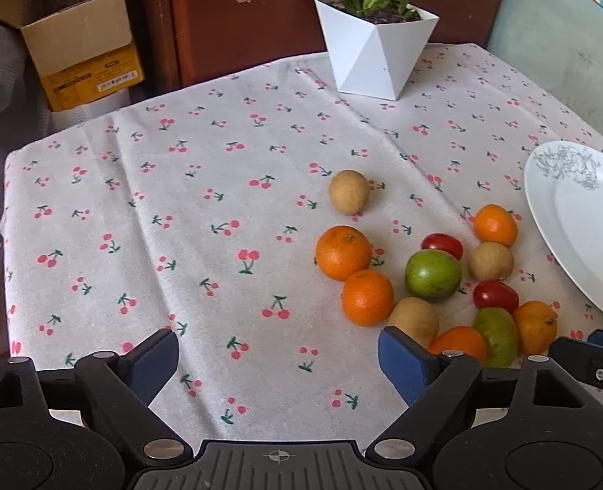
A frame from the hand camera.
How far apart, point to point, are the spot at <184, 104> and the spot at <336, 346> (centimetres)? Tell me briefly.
I get 25 centimeters.

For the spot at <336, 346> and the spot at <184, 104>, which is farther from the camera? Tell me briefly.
The spot at <184, 104> is the more distant one.

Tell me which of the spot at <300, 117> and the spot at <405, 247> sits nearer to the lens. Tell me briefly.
The spot at <405, 247> is nearer the lens.

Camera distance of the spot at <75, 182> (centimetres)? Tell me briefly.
26 centimeters, roughly.

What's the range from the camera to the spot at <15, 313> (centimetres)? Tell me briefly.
Maybe 19 centimeters.

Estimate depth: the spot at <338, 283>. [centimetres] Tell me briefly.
Approximately 23 centimeters.

